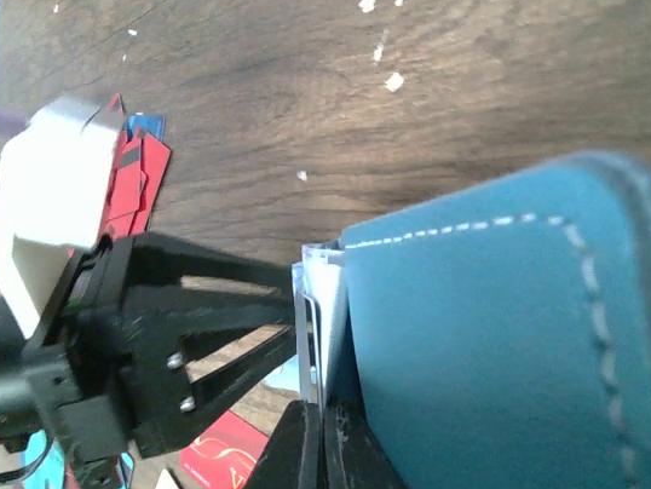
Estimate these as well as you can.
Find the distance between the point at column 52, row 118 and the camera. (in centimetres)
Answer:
14.0 centimetres
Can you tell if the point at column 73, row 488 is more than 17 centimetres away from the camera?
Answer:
Yes
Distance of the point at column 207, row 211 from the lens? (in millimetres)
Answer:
289 millimetres
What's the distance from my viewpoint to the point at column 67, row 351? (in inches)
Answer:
5.6 inches
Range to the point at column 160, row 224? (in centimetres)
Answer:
32.4 centimetres
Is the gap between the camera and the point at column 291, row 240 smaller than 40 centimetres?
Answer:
Yes
